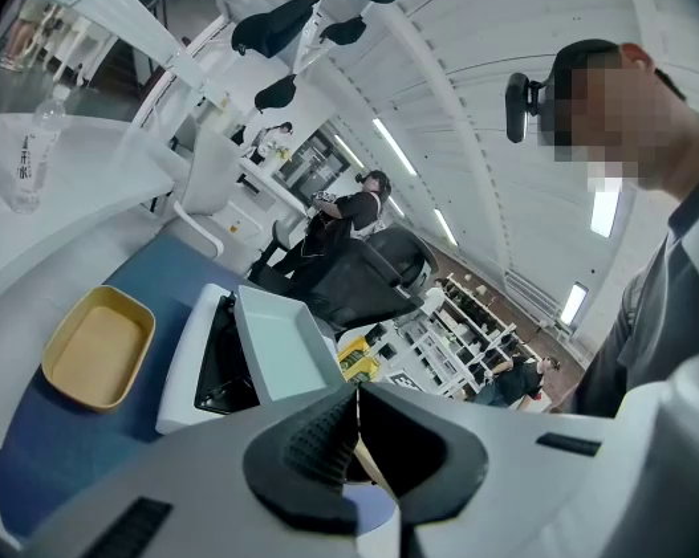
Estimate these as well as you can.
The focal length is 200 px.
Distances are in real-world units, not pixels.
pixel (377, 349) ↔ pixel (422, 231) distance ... 4835mm
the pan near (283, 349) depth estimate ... 341mm
